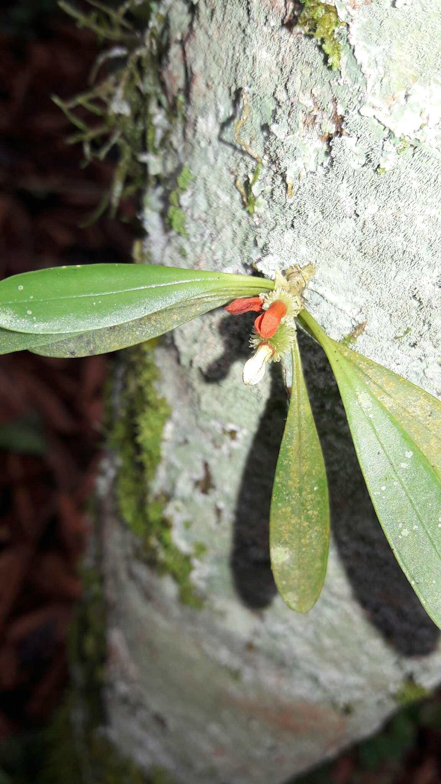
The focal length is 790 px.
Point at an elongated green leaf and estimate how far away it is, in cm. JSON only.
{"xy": [301, 504], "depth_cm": 22.0}
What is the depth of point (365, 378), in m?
0.208
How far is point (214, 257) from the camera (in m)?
0.241
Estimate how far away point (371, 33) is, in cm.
18.9
